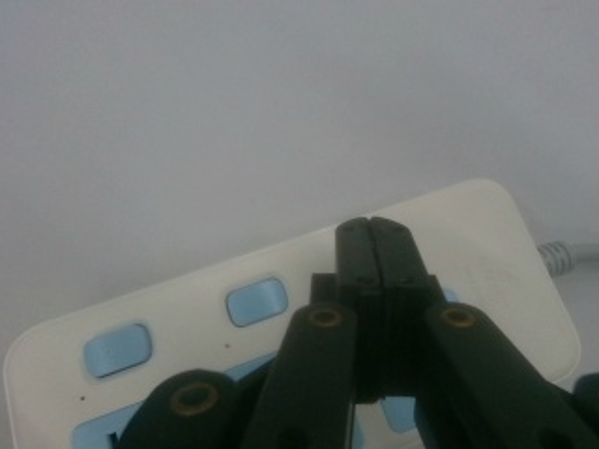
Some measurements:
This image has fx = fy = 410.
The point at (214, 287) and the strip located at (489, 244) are 90 millimetres apart.
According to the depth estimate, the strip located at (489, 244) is 130 millimetres from the camera.
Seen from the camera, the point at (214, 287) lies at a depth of 127 millimetres.
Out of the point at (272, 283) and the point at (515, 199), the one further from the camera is the point at (515, 199).
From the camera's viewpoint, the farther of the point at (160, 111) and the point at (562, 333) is the point at (160, 111).
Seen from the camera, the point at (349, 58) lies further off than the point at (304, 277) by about 56 millimetres.
